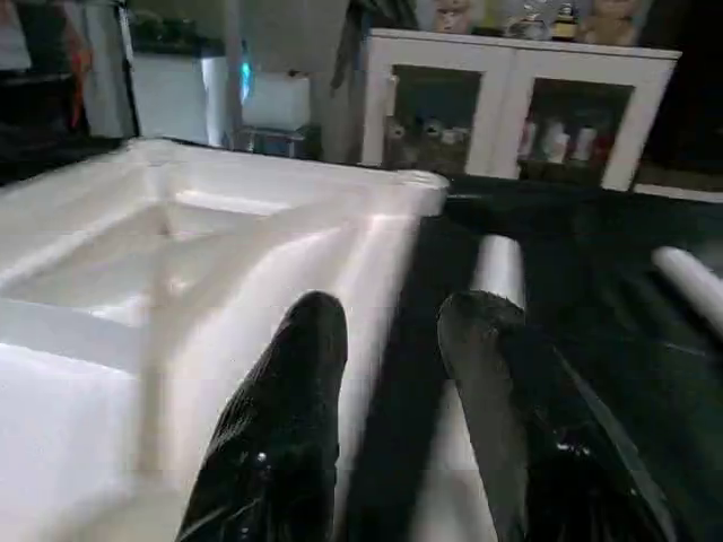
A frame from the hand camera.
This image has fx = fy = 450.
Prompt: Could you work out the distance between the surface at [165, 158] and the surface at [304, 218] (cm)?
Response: about 19.7 centimetres

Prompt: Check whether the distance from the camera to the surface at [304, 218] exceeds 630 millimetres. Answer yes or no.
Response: no

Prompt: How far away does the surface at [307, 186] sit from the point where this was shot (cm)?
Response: about 42.6 centimetres

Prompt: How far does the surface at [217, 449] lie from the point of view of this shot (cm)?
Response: about 6.2 centimetres

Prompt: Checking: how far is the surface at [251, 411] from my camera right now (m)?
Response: about 0.067 metres

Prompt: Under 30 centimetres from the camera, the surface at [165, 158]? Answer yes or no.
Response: no

